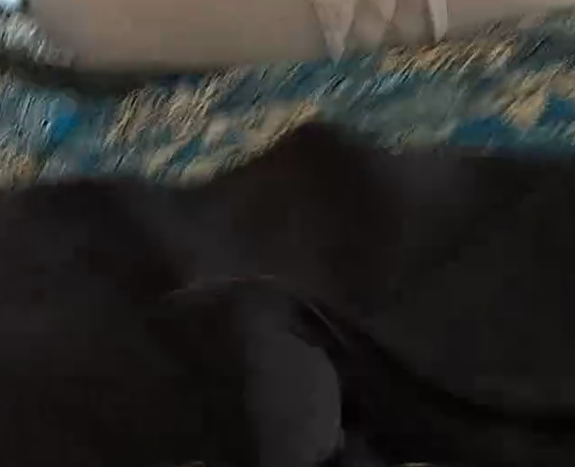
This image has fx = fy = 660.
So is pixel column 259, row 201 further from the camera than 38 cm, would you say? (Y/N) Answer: N
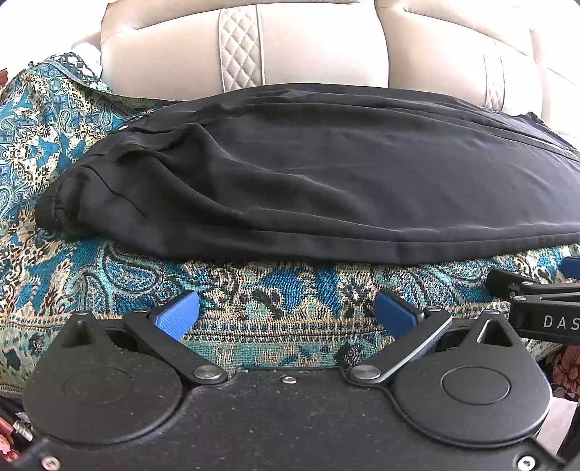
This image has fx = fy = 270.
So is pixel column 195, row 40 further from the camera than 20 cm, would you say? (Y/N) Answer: Y
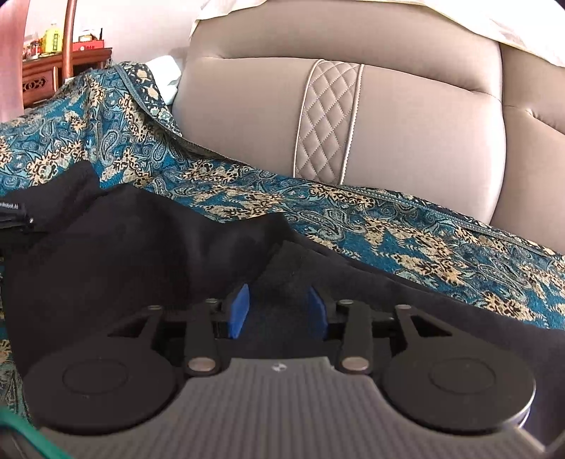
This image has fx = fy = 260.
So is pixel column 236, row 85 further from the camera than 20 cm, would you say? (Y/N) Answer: Y
